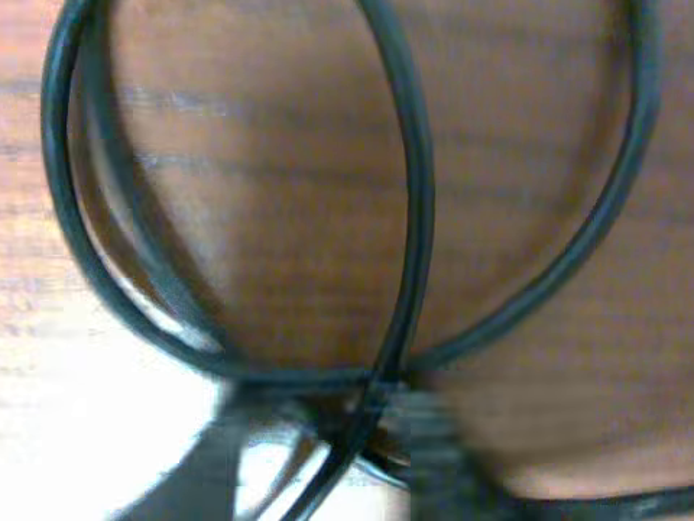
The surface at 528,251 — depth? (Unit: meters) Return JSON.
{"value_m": 0.094}
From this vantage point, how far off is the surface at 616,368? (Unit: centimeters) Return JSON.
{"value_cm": 9.9}
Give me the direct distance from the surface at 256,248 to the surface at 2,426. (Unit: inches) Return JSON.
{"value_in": 2.7}
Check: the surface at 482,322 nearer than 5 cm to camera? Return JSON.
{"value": false}
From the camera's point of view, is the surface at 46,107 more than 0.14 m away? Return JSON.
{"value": false}
